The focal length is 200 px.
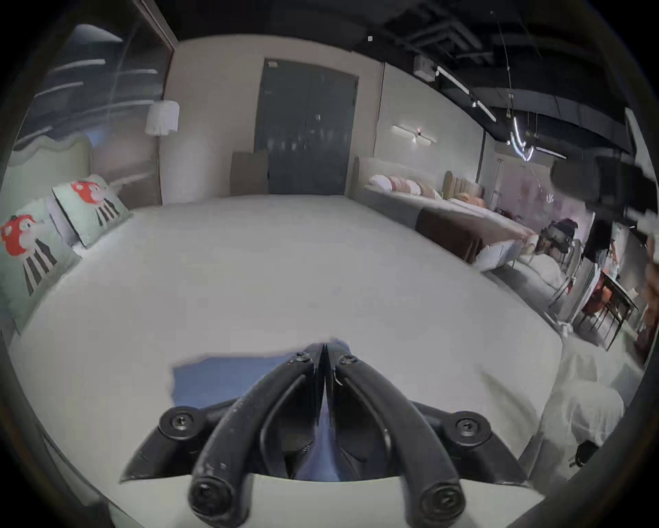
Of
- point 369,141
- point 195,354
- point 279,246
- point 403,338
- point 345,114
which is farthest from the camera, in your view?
point 369,141

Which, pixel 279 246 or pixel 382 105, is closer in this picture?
pixel 279 246

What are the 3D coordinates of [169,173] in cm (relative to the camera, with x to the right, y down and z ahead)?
(-209.9, -117.7, 179.4)

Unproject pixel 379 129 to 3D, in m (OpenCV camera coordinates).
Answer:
(0.803, -2.212, 2.657)

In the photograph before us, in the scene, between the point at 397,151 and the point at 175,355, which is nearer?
the point at 175,355

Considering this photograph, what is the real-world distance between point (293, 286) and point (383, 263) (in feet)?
0.85

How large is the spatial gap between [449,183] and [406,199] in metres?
2.61

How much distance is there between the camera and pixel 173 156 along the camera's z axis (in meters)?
1.73

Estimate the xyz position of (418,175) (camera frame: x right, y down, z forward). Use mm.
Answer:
(1630, -1627, 3121)

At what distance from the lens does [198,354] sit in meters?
0.21

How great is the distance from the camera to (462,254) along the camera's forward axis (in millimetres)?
1369

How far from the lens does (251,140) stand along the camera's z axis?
2135 mm

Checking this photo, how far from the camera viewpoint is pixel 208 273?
371 millimetres

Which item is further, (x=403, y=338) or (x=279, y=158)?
(x=279, y=158)

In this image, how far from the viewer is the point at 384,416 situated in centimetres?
5.2

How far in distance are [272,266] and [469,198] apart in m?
4.94

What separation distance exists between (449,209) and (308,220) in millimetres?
1947

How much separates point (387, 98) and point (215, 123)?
2.70m

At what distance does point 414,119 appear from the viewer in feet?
8.99

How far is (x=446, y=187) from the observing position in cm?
367.5

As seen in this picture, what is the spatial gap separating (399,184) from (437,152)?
175.8 cm

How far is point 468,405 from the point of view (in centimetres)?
16.9

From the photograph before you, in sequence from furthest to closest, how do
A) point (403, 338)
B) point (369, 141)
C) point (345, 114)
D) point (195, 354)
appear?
point (369, 141), point (345, 114), point (403, 338), point (195, 354)
